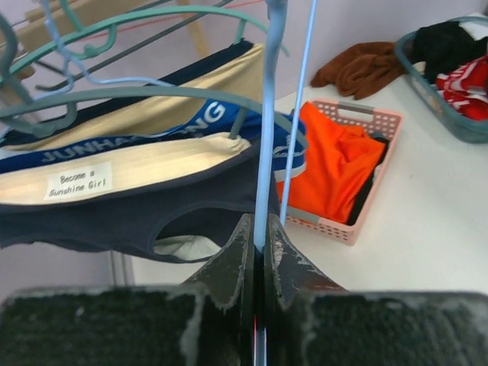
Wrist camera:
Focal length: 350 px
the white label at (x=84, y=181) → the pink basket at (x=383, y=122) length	603 mm
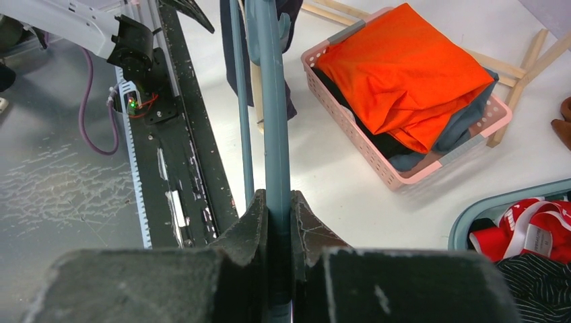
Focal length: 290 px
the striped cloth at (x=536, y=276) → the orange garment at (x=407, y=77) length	310 mm
